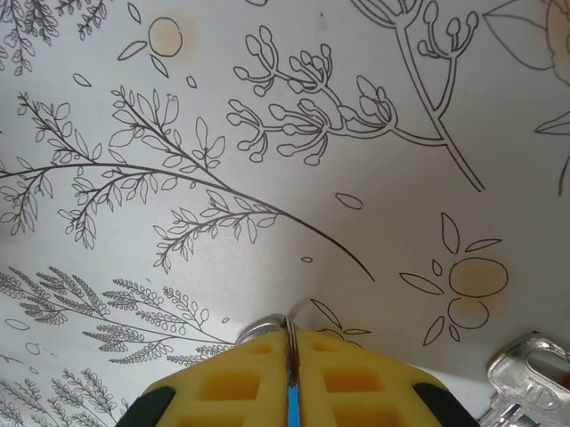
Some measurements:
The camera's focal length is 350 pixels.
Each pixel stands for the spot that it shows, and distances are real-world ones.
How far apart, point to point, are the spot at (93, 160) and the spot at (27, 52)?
approx. 3.3 centimeters
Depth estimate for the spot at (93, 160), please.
approx. 9.9 centimeters
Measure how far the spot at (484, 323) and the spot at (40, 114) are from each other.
approx. 13.3 centimeters
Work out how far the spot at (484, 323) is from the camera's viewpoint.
approx. 8.6 centimeters
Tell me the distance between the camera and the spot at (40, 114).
approx. 9.9 centimeters
